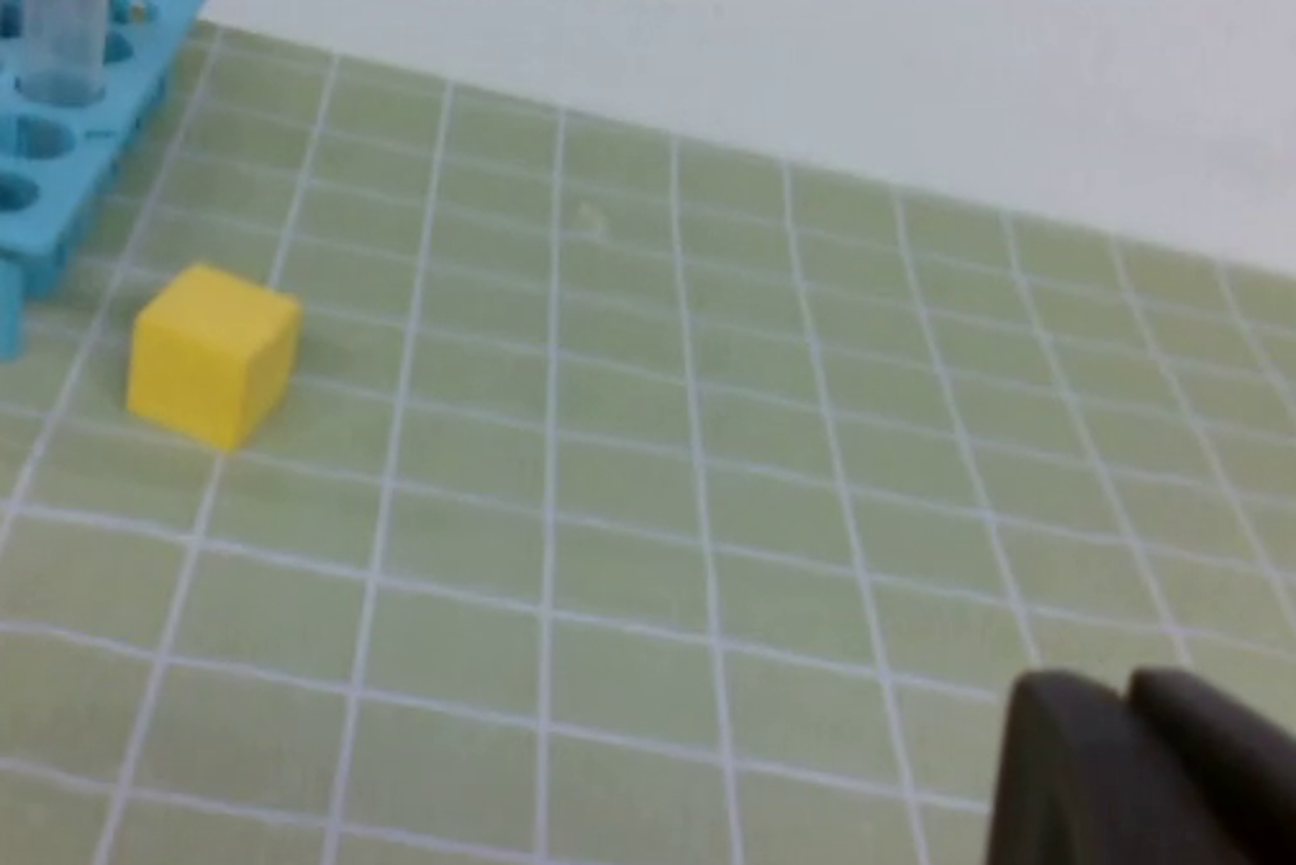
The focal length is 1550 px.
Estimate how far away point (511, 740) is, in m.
0.41
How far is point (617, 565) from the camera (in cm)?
47.0
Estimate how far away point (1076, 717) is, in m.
0.10
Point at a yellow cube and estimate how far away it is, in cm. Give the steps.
Location: (214, 340)
Endpoints: (182, 431), (238, 279)
Size in the image = sqrt((238 - 182)**2 + (431 - 279)**2) = 162 px
Actual size ~ 4.9 cm
Depth = focal length * actual size / size in the image = 1550 * 4.9 / 162 = 46.9 cm
